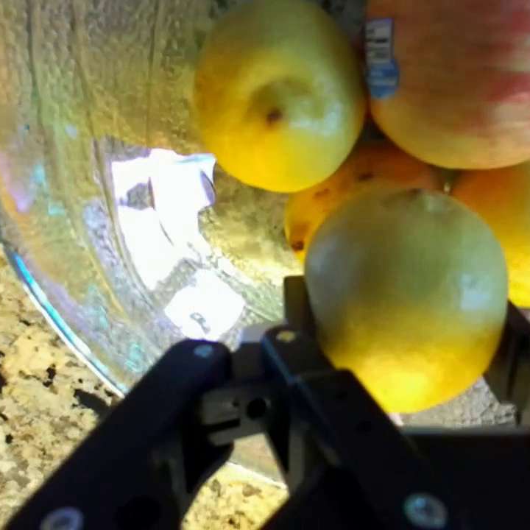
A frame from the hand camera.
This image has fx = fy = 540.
[request] Tell me the distance from the viewpoint to the reddish apple at 480,88.
[reply] 152 mm.
[request] How wide does the round yellow-green fruit at 407,294 measure?
[reply] 49 mm.
[request] At what distance from the camera does the round yellow-green fruit at 407,294 appear?
[reply] 126 mm.
